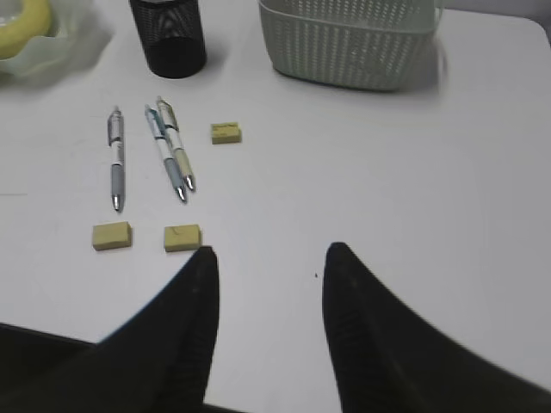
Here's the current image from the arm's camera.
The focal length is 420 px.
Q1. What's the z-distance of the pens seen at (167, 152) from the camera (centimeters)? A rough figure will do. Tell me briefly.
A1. In this image, the depth of the pens seen at (167, 152) is roughly 44 centimetres.

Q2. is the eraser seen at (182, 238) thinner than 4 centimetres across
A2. yes

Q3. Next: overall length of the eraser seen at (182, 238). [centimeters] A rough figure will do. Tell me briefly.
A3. Lengthwise, the eraser seen at (182, 238) comes in at around 3 centimetres.

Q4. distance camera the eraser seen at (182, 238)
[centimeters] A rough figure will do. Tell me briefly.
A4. The distance between the lens and the eraser seen at (182, 238) is 38 centimetres.

